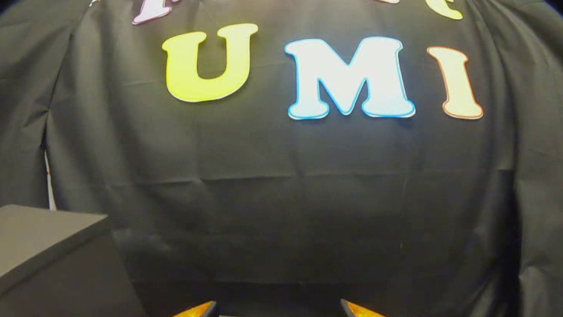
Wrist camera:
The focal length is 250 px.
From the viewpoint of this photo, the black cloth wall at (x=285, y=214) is 22.2 inches away.
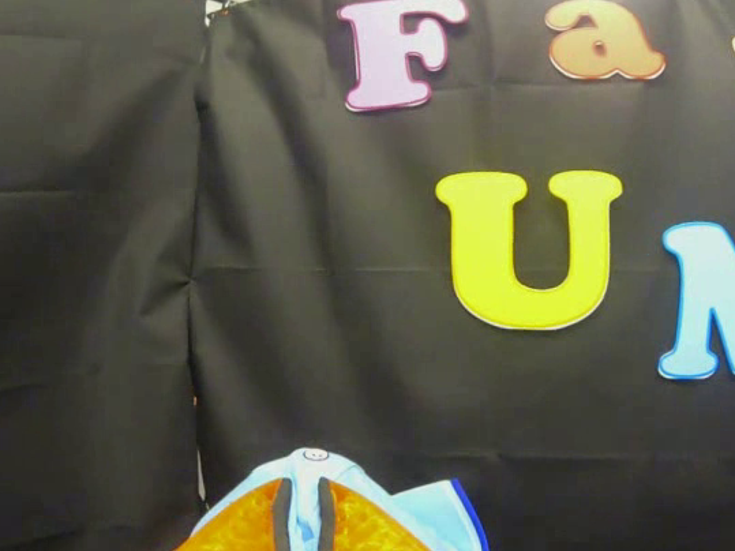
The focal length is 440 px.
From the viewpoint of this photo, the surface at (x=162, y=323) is 31.5 inches away.
